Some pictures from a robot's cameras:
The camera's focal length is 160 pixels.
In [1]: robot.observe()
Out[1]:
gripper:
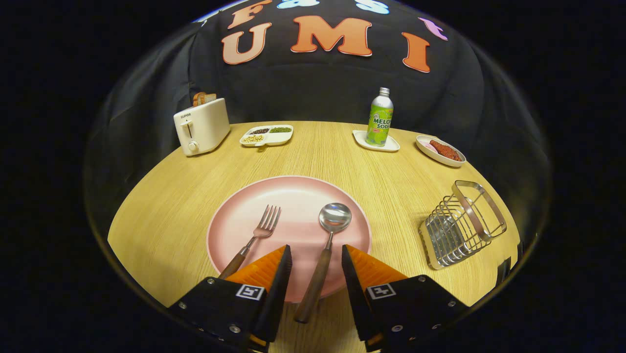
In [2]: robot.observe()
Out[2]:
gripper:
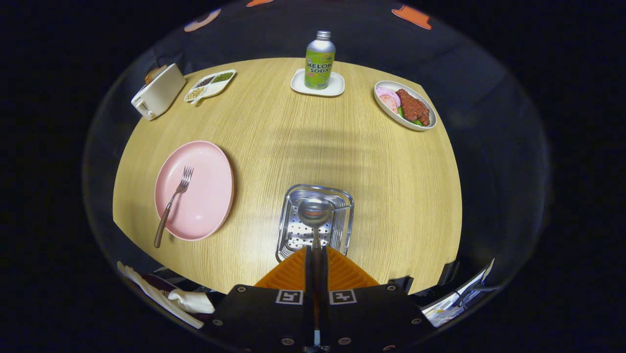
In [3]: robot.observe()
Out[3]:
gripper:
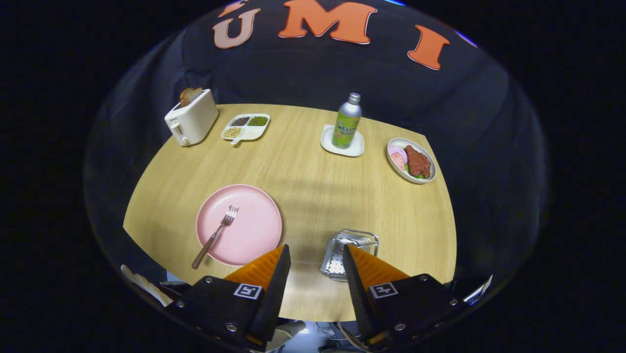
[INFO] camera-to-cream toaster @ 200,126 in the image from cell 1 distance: 12.4 inches
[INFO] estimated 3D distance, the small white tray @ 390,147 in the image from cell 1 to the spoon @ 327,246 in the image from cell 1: 14.8 inches
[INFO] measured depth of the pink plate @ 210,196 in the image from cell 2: 9.1 inches
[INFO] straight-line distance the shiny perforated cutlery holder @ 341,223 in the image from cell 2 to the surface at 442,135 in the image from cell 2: 15.9 inches
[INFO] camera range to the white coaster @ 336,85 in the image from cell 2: 12.9 inches
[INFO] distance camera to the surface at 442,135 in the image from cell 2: 13.0 inches
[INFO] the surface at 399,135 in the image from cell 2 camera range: 12.1 inches
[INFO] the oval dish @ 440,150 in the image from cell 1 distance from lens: 15.3 inches
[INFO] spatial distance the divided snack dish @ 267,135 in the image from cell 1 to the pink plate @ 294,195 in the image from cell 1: 11.1 inches
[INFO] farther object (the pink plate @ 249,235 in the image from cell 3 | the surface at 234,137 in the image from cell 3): the surface at 234,137 in the image from cell 3
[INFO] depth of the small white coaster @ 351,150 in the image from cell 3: 18.0 inches
